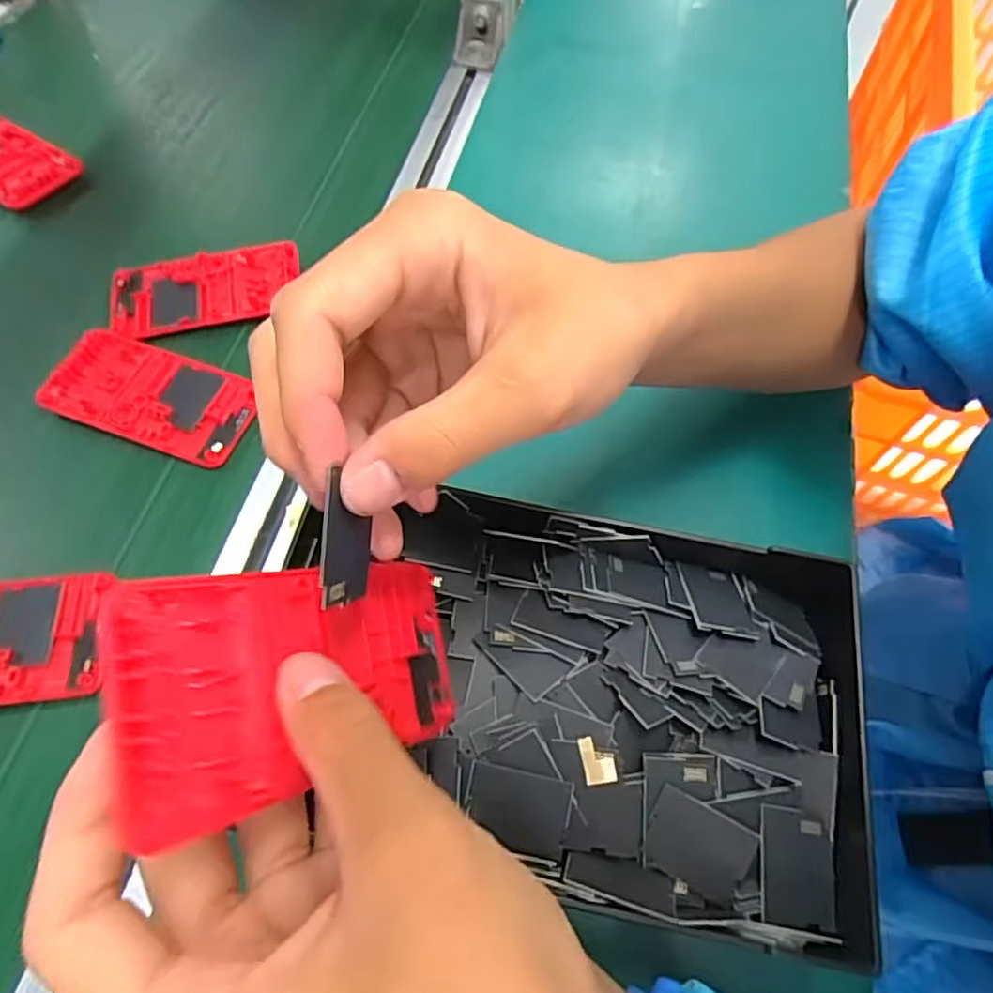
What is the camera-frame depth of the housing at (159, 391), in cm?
38.6
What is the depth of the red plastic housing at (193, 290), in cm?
42.9
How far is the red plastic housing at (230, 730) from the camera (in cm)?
19.5
